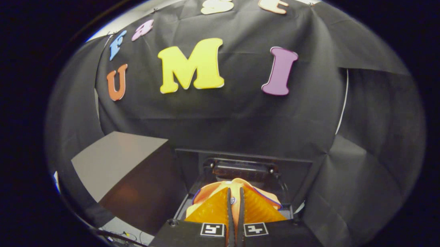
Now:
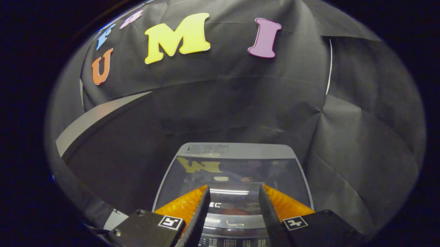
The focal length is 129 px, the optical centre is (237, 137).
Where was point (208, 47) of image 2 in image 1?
[222, 83]
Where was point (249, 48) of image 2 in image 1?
[263, 86]
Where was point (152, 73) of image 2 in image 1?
[167, 102]
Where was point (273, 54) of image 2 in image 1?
[286, 91]
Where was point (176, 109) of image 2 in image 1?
[190, 140]
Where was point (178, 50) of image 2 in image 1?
[193, 83]
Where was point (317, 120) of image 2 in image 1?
[323, 161]
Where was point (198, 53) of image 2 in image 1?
[212, 89]
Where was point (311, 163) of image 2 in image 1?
[312, 198]
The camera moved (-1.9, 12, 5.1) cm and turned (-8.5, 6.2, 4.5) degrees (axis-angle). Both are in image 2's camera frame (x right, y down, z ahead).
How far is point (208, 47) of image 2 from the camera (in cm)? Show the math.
Match in image 1: (222, 83)
Lens distortion: too large to triangulate
Estimated depth ≈ 43.8 cm
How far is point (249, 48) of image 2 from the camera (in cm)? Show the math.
Match in image 1: (263, 86)
Lens distortion: too large to triangulate
Estimated depth ≈ 47.4 cm
